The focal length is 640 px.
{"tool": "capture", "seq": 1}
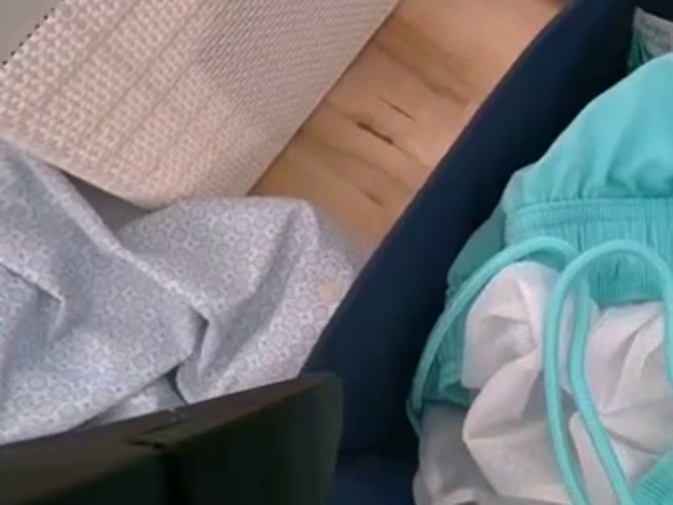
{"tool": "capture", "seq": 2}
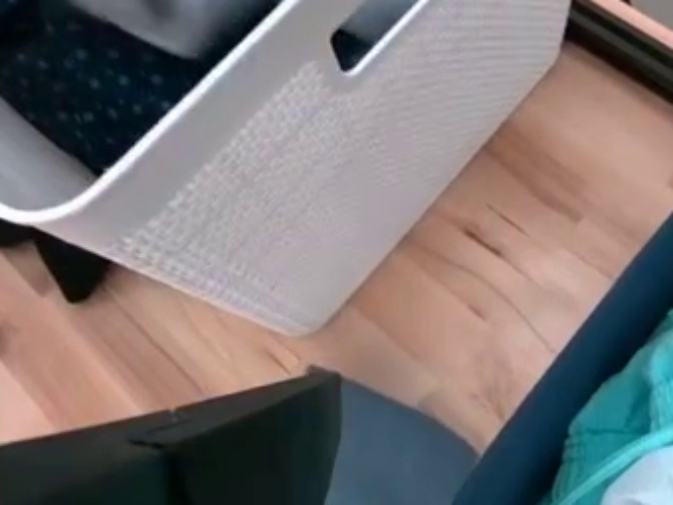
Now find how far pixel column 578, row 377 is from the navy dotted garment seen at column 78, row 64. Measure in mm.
334
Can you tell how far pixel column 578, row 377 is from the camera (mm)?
241
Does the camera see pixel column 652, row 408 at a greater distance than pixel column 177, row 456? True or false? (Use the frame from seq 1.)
True.
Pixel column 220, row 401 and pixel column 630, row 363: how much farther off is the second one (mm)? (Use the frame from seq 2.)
162
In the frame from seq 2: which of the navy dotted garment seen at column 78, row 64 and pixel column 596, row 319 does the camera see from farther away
navy dotted garment seen at column 78, row 64
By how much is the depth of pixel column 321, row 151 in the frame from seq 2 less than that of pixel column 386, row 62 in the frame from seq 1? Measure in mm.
164
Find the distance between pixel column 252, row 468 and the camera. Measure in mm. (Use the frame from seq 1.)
78
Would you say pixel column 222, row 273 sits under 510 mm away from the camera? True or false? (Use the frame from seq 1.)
True.
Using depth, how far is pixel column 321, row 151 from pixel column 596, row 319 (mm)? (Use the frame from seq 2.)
128
